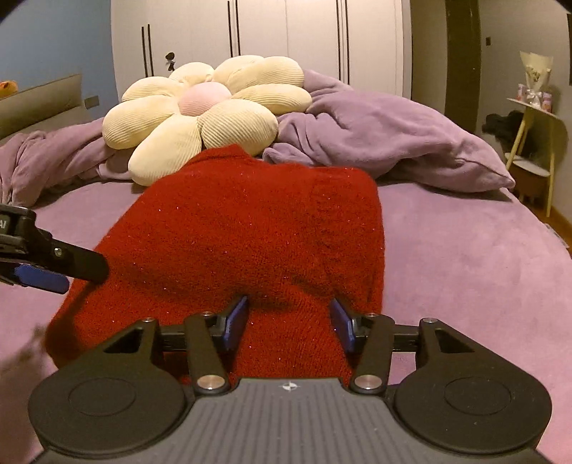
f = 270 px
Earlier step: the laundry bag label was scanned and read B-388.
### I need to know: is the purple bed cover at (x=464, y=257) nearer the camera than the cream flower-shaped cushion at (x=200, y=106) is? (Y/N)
Y

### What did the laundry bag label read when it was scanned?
B-388

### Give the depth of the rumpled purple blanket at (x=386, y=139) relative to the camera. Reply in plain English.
About 37.0 centimeters from the camera.

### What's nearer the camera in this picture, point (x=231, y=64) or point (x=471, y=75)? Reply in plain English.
Point (x=231, y=64), I think.

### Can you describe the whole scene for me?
A large rust-red piece of fabric sits on a bed covered in dusty purple bedding, with a flower-shaped cushion behind it. Black gripper parts are visible along the bottom and left edges. White and dark upright panels stand in the background, with a small stand off to the right.

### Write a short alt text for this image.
A black gripper in front of a large piece of rust-red fabric on a bed with mauve bedding.

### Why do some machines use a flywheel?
A flywheel stores rotational energy and helps keep the machine's speed steady.

